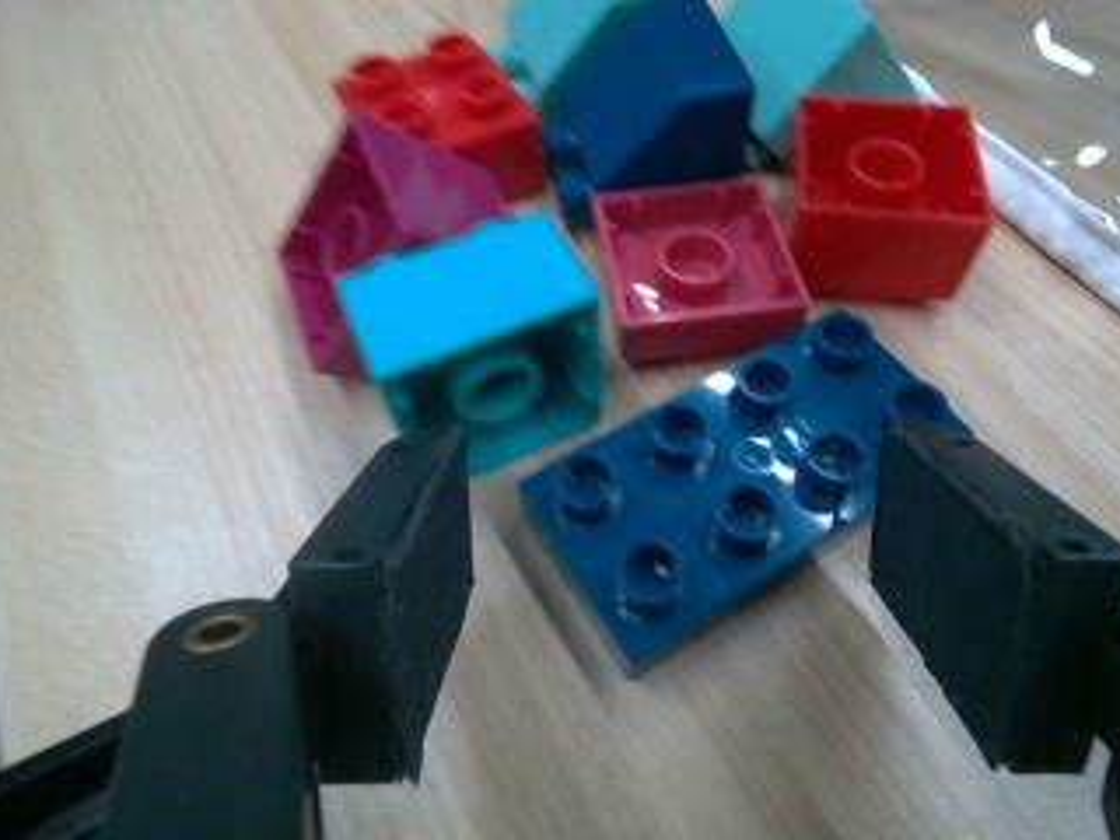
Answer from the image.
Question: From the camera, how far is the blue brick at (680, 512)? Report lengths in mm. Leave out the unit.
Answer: 109

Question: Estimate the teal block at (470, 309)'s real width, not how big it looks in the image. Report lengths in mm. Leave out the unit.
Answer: 31

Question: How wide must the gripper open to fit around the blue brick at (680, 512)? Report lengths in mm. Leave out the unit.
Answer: 30

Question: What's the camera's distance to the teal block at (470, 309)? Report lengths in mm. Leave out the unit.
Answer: 102

